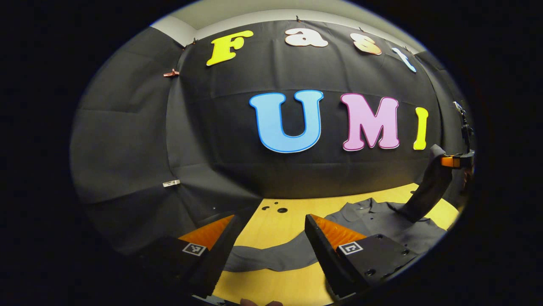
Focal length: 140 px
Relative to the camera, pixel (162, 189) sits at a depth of 50 centimetres.
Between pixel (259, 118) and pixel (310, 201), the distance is 57 centimetres.
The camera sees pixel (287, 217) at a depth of 58 centimetres.
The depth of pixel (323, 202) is 67 centimetres.
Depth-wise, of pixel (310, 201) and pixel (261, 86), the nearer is pixel (261, 86).
